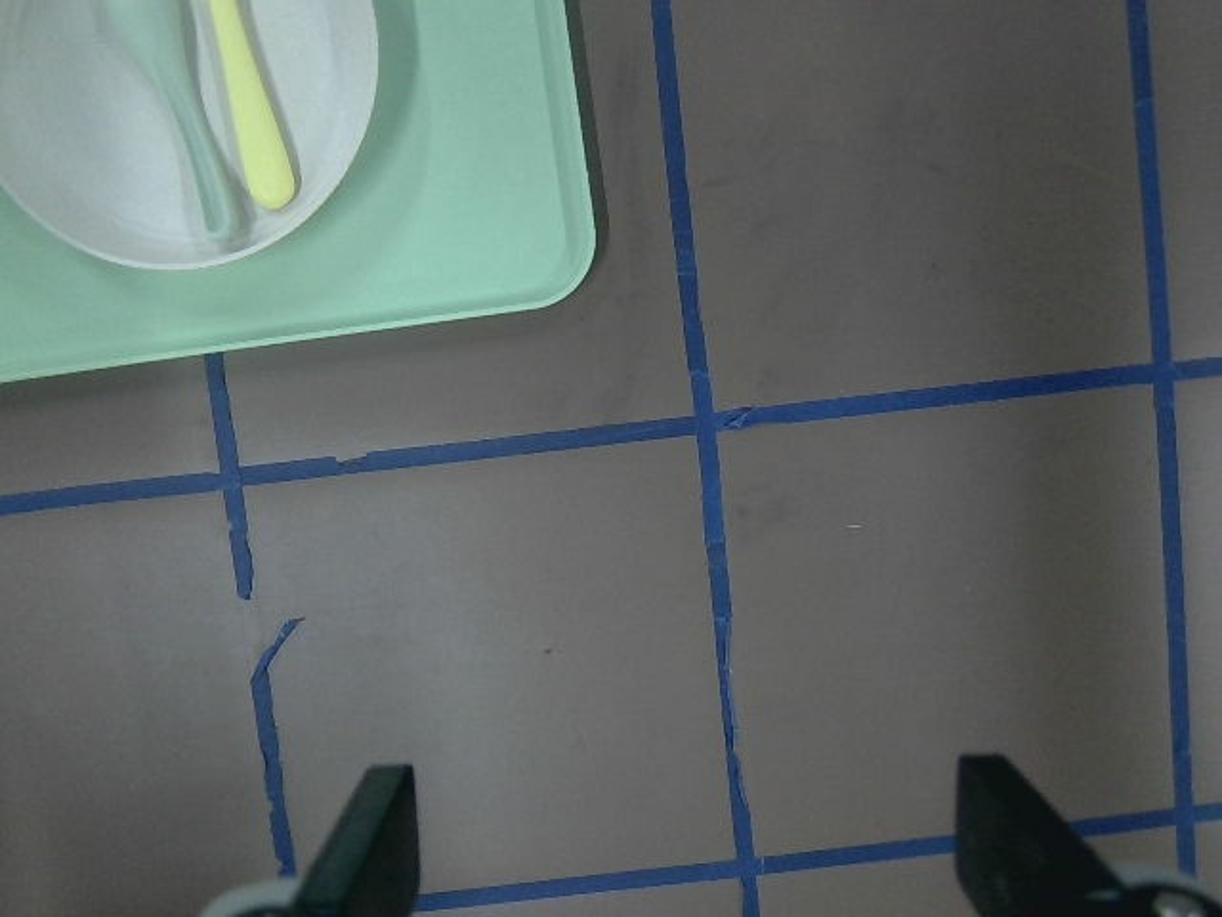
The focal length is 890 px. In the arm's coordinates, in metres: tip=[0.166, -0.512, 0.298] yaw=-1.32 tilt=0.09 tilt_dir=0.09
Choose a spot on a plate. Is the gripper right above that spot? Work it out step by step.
Plate: pixel (96, 163)
Going straight down, the gripper lands at: (636, 564)
Error right in the picture ≈ -0.259 m
Error up in the picture ≈ 0.205 m
Picture right, in the arm's axes = (cos(yaw), sin(yaw)) = (cos(-1.32), sin(-1.32)) = (0.248, -0.969)
Picture up, in the arm's axes = (-sin(yaw), cos(yaw)) = (0.969, 0.248)
Move = error right × picture right + error up × picture up = -0.259 × (0.248, -0.969) + 0.205 × (0.969, 0.248) = (0.134, 0.302) m
Target = tip + move = (0.166, -0.512) + (0.134, 0.302) = (0.300, -0.210) m
Distance to move = √(0.134² + 0.302²) = 0.330 m
Lined up (within 0.02 m)? 0.330 ≥ 0.02, so no
